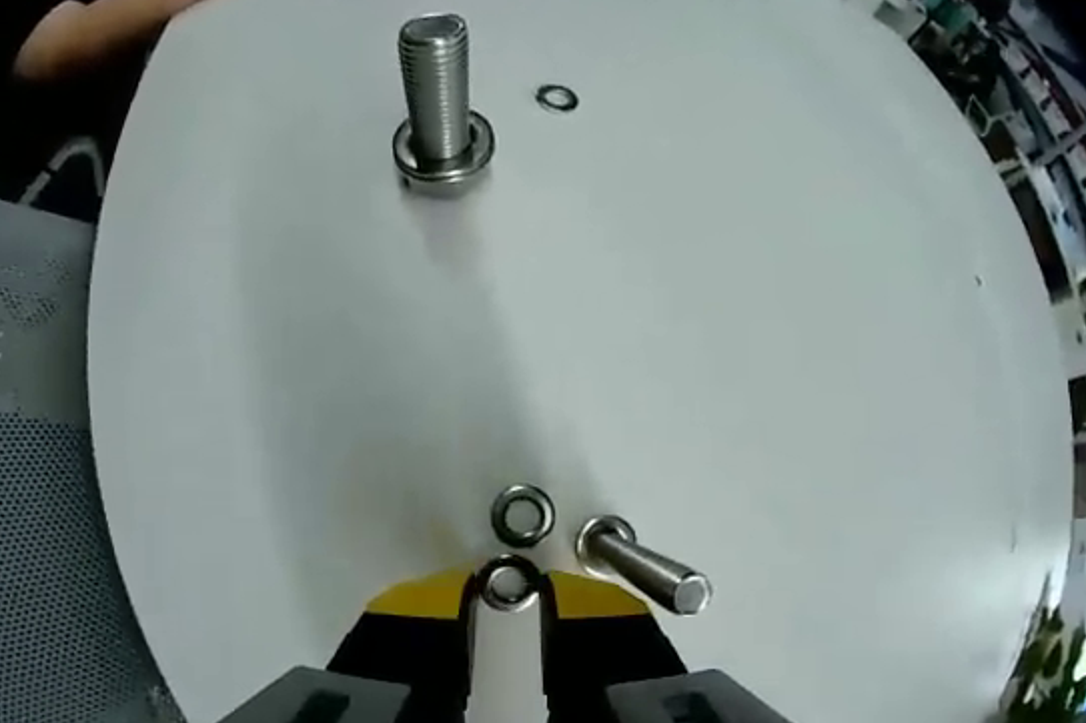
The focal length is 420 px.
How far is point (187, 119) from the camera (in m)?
0.157
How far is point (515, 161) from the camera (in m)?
0.149
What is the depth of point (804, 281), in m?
0.144
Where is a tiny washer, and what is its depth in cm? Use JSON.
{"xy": [523, 491], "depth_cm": 12.7}
